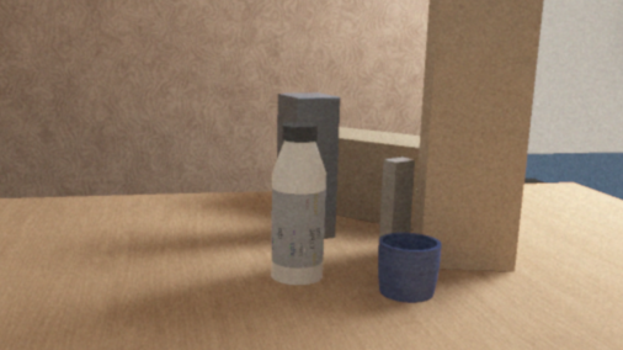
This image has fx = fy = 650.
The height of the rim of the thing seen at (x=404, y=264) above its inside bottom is 3.9 cm.
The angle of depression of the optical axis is 12 deg.
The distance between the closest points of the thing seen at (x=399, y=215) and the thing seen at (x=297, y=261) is 8.4 cm.
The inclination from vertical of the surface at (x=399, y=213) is 0 deg.
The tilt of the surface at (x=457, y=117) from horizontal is 90 deg.
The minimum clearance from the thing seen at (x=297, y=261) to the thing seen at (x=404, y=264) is 5.0 cm.
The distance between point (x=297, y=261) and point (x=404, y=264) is 9.2 cm.
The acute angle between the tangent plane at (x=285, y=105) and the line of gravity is 0 deg.
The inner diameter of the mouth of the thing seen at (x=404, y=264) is 4.5 cm.
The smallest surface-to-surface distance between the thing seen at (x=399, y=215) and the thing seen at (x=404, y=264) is 6.6 cm.
